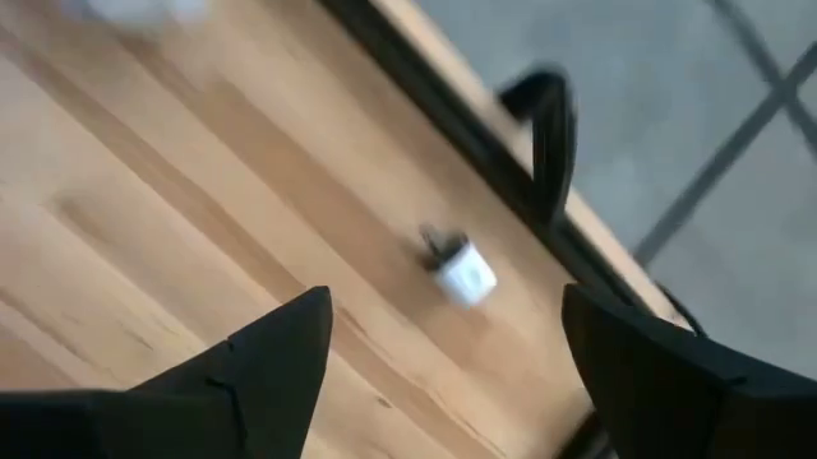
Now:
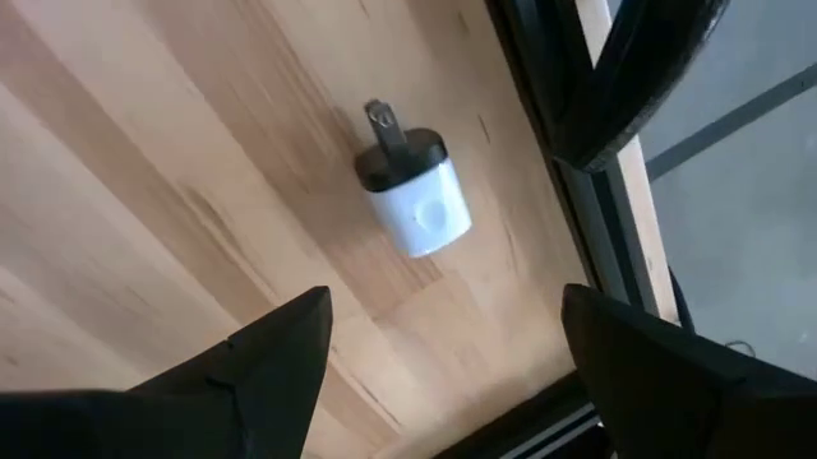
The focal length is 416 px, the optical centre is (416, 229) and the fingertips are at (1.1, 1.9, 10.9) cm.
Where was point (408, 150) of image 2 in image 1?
[448, 248]
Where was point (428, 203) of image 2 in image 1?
[467, 269]
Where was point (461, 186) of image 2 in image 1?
[484, 259]
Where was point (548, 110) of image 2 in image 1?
[517, 203]
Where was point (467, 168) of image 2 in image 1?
[485, 249]
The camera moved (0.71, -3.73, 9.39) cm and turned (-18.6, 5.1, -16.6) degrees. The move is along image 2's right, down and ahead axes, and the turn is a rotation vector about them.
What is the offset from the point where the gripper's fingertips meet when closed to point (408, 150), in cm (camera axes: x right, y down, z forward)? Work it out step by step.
In image 1: (448, 248)
Lens distortion: small
Corrected for the turn = (448, 248) rotated by (18.6, -5.1, 16.6) degrees = (425, 115)
Shift in y = 115 - 150 = -35 px
Pixels from centre = 115 - 229 = -114 px
Depth = (focal length * move down - pixels from centre * move ahead) / shift = (416 * (-3.73) - (-114) * 9.39) / (-35) = (-1551.68 - (-1070.46)) / (-35) = -481.22 / (-35) = 13.7 cm
Right of the camera = (x - centre x) * depth / focal length = (408 - 416) * 13.7 / 416 = -0.3 cm
Down from the camera = (y - centre y) * depth / focal length = (150 - 229) * 13.7 / 416 = -2.6 cm
Offset = (right, down, depth) - fingertips = (-0.3, -2.6, 13.7) - (1.1, 1.9, 10.9) = (-1.4, -4.5, 2.8) cm
Would closing now pinch that exact spot? no
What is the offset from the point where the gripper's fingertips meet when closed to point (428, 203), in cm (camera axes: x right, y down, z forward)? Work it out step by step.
In image 1: (467, 269)
Lens distortion: small
Corrected for the turn = (467, 269) rotated by (18.6, -5.1, 16.6) degrees = (437, 142)
Shift in y = 142 - 203 = -61 px
Pixels from centre = 142 - 229 = -87 px
Depth = (focal length * move down - pixels from centre * move ahead) / shift = (416 * (-3.73) - (-87) * 9.39) / (-61) = (-1551.68 - (-816.93)) / (-61) = -734.75 / (-61) = 12.0 cm
Right of the camera = (x - centre x) * depth / focal length = (428 - 416) * 12.0 / 416 = 0.3 cm
Down from the camera = (y - centre y) * depth / focal length = (203 - 229) * 12.0 / 416 = -0.8 cm
Offset = (right, down, depth) - fingertips = (0.3, -0.8, 12.0) - (1.1, 1.9, 10.9) = (-0.8, -2.7, 1.1) cm
Would closing now pinch that exact spot? no
